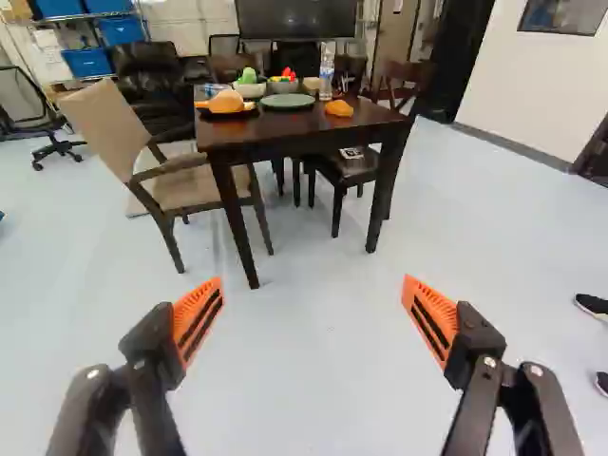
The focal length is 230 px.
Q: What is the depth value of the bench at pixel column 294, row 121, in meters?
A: 0.838 meters from the camera.
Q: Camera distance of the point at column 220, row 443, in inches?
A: Estimated at 26.6 inches.
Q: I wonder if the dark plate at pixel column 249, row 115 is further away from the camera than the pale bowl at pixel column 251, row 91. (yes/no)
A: no
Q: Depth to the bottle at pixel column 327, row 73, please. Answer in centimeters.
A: 103.7 centimeters from the camera.
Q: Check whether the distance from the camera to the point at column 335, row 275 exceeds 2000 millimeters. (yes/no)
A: no
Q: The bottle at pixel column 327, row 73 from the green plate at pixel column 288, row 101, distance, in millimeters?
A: approx 221 millimeters
